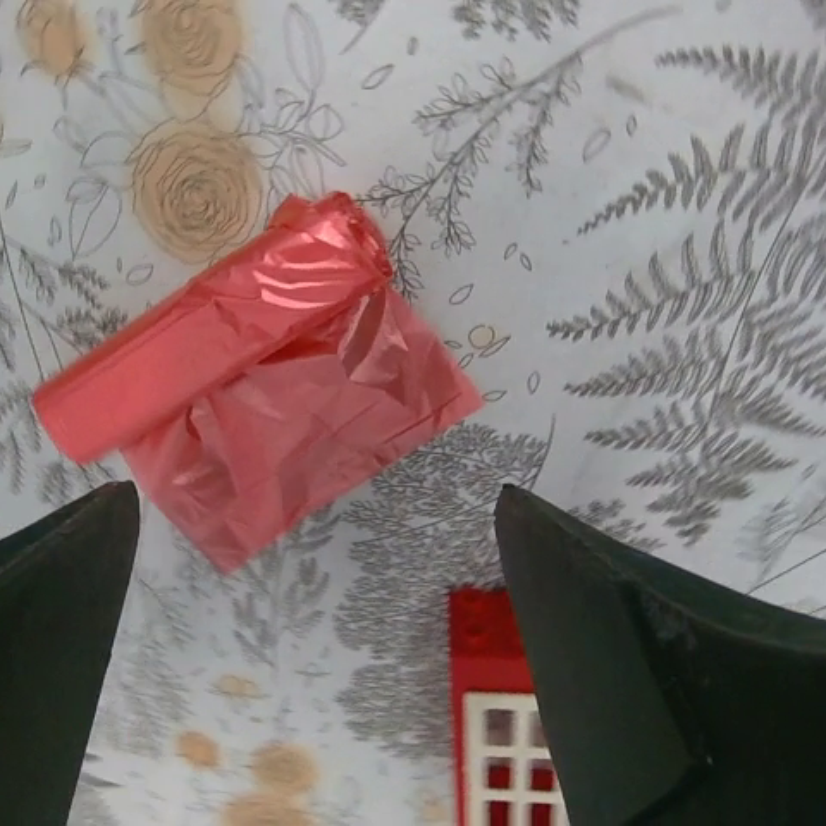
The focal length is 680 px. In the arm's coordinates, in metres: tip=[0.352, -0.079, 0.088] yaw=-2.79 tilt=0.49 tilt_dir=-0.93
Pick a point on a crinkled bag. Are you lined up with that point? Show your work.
Crinkled bag: at (286, 374)
Where the gripper would land: (351, 396)
Error right in the image ≈ -0.020 m
Error up in the image ≈ 0.005 m
Image right, in the arm's axes = (cos(yaw), sin(yaw)) = (cos(-2.79), sin(-2.79)) = (-0.939, -0.344)
Image up, in the arm's axes = (-sin(yaw), cos(yaw)) = (0.344, -0.939)
Move = error right × image right + error up × image up = -0.020 × (-0.939, -0.344) + 0.005 × (0.344, -0.939) = (0.020, 0.002) m
New position = tip + move = (0.352, -0.079) + (0.020, 0.002) = (0.372, -0.077) m
Length of the move = √(0.020² + 0.002²) = 0.02010 m
Lined up (within 0.02 m)? 0.02010 ≥ 0.02, so no
